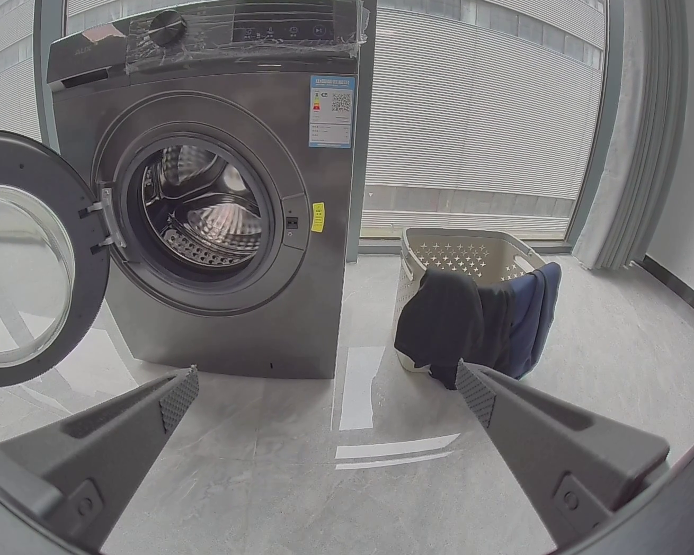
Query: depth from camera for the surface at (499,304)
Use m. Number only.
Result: 0.600
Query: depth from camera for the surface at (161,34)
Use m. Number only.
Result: 0.253
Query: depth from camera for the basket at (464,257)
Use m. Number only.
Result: 0.849
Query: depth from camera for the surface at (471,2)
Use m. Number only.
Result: 0.774
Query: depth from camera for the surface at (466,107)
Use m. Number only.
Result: 1.059
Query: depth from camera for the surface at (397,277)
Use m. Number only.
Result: 1.207
